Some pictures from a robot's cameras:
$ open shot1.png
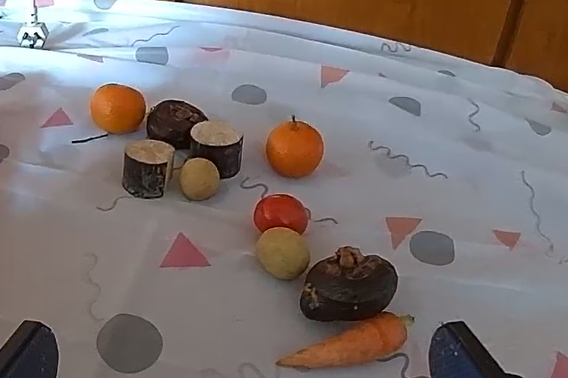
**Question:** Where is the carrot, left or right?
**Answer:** Right

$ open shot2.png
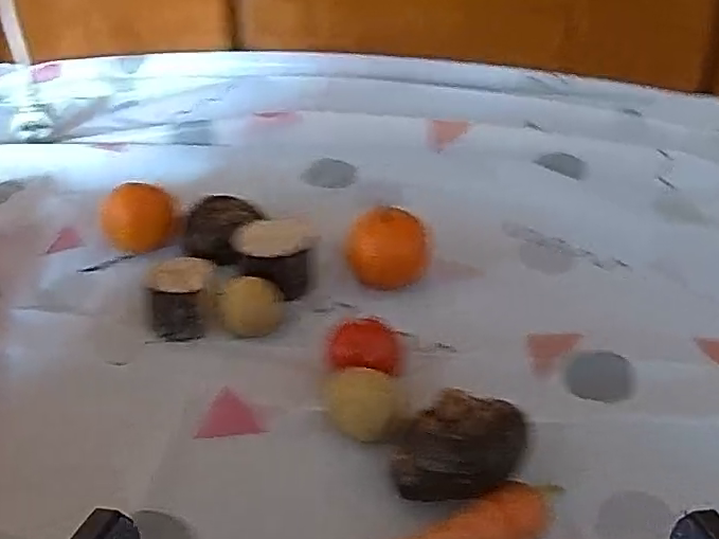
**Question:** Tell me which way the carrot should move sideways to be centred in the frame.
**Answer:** Left

